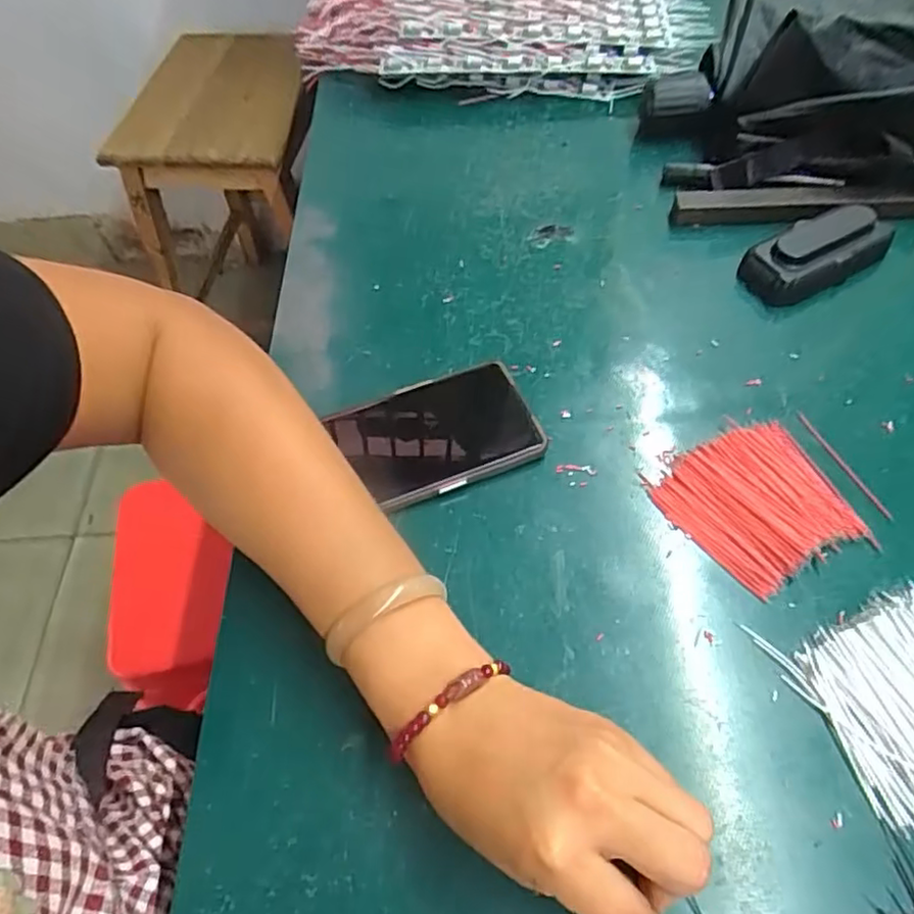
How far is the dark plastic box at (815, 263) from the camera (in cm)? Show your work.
Endpoints: (748, 292), (879, 219)
True size: about 10.5 cm
Apparent size = sqrt((879 - 748)^2 + (292 - 219)^2) = 150 px
Focal length: about 640 px
Distance from the camera = focal length * true size / apparent size = 640 * 10.5 / 150 = 44.8 cm
